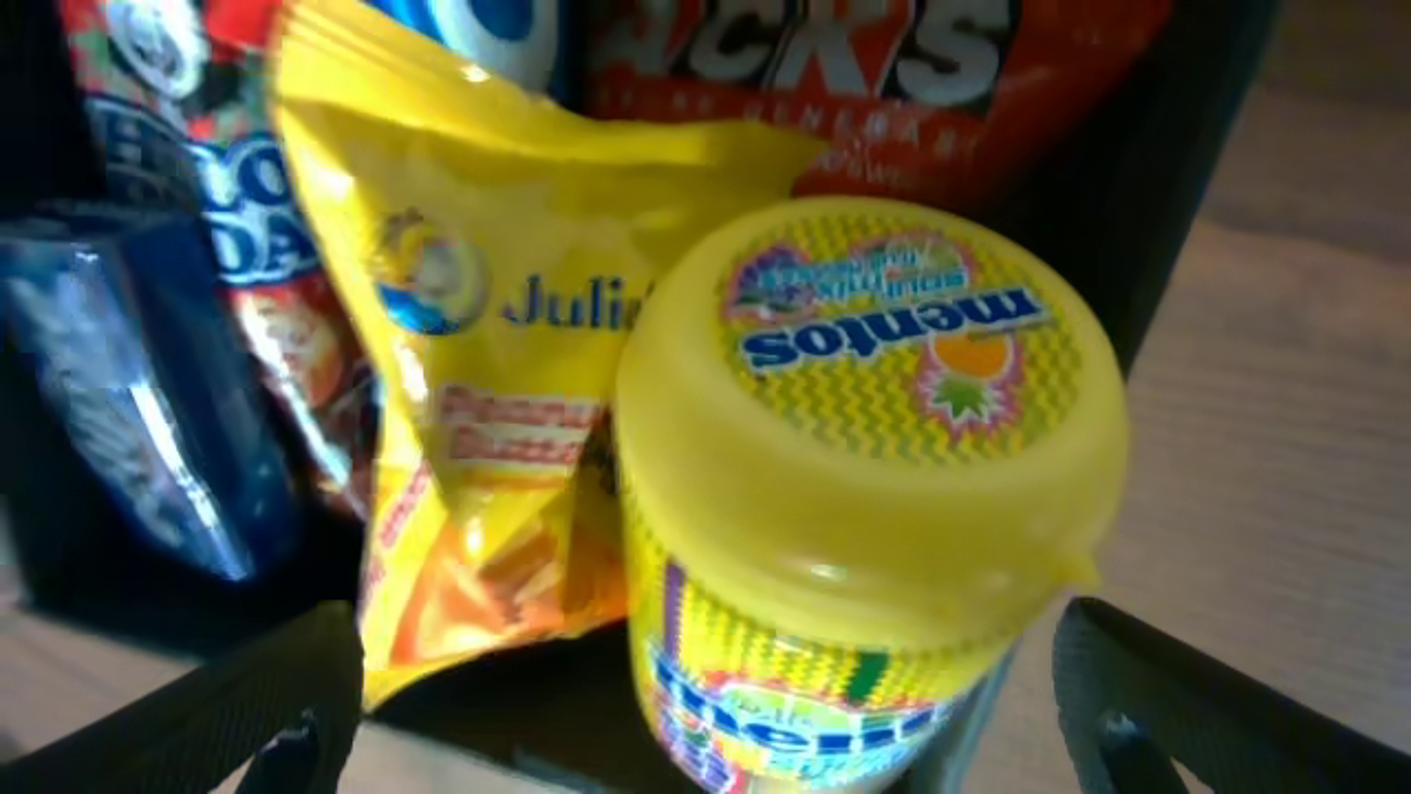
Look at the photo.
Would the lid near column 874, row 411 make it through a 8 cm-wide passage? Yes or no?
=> yes
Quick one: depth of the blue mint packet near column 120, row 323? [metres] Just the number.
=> 0.124
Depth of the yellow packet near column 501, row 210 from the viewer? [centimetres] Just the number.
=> 8.0
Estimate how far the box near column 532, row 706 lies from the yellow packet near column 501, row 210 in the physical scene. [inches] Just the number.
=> 4.3
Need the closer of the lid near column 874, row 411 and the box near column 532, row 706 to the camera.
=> lid
